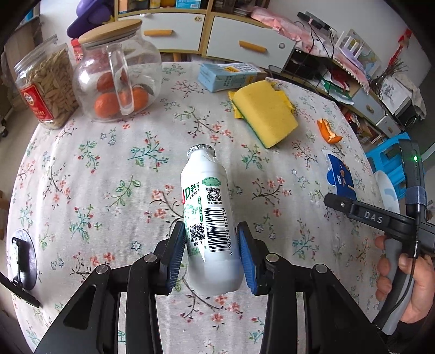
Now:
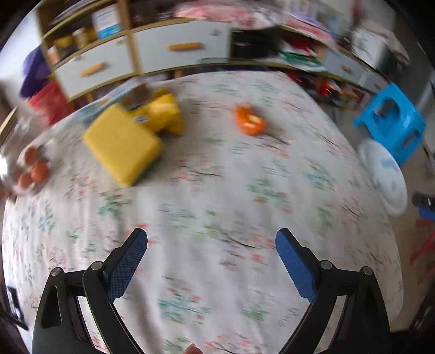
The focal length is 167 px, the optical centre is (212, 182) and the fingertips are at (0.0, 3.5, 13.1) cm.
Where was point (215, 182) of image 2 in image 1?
[316, 165]
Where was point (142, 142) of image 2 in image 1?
[291, 120]
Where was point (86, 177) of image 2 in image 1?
[218, 126]
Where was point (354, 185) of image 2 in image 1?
[373, 194]
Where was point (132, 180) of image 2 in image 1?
[273, 145]
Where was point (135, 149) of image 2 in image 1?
[285, 123]
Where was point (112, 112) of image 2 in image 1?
[264, 86]
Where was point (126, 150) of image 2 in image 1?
[279, 121]
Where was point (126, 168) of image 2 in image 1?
[279, 133]
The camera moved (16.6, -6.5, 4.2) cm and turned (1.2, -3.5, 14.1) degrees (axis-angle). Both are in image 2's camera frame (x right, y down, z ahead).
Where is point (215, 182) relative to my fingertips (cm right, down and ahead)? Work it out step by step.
Same point in image 1: (316, 165)
Lens distortion: too large to triangulate
Depth ~ 17.8 cm
Right of the camera = (x - centre x) * depth / focal length = (215 - 212) * 17.8 / 167 = 0.3 cm
Down from the camera = (y - centre y) * depth / focal length = (182 - 182) * 17.8 / 167 = 0.0 cm
From the fingertips = (right, down, depth) - fingertips = (0.3, 0.0, 17.8) - (0.0, 3.5, 13.1) = (0.3, -3.5, 4.7) cm
Between the fingers? no
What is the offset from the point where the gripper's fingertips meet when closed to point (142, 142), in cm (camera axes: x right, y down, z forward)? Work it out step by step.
Same point in image 1: (291, 120)
Lens distortion: too large to triangulate
Depth ~ 15.4 cm
Right of the camera ~ -7.1 cm
Down from the camera ~ -4.1 cm
From the fingertips = (right, down, depth) - fingertips = (-7.1, -4.1, 15.4) - (0.0, 3.5, 13.1) = (-7.1, -7.6, 2.3) cm
Between the fingers? no
